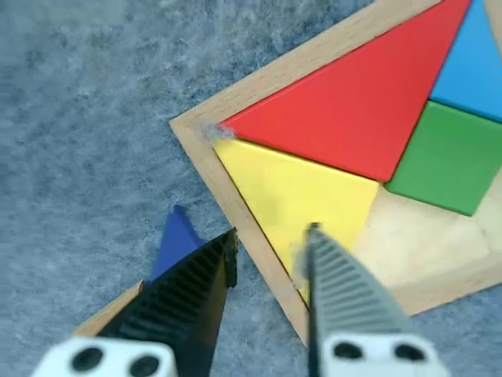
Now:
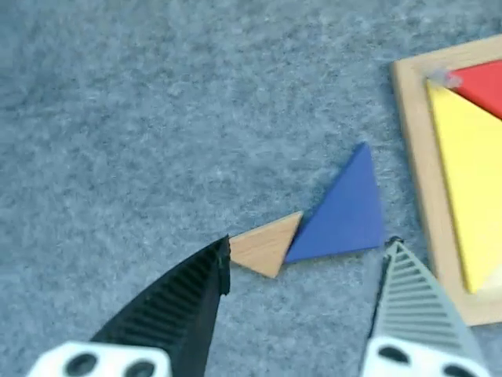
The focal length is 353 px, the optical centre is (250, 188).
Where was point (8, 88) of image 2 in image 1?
out of view
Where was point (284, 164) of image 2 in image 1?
[113, 239]
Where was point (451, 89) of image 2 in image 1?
[232, 138]
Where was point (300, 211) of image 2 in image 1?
[144, 279]
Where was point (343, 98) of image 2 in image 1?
[142, 163]
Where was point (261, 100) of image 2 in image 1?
[64, 185]
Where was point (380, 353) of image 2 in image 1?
on the gripper
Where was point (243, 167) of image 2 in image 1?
[75, 252]
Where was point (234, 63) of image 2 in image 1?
[22, 155]
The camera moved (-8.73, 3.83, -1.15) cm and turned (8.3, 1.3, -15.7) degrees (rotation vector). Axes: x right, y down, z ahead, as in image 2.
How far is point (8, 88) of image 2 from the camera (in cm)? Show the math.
Same point in image 1: out of view, so can't triangulate
Depth ~ 17.4 cm
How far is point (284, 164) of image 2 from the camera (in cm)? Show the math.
Same point in image 1: (113, 239)
Lens distortion: small
With the camera's turn undone = (113, 239) rotated by (-8.3, -1.3, 15.7) degrees = (84, 251)
Parallax in x = 84 - 284 = -200 px
Pixels from centre = 84 - 250 = -166 px
Depth = (focal length * move right - pixels from centre * move ahead) / parallax = (353 * (-8.73) - (-166) * (-1.15)) / (-200) = (-3081.69 - 190.9) / (-200) = -3272.59 / (-200) = 16.4 cm
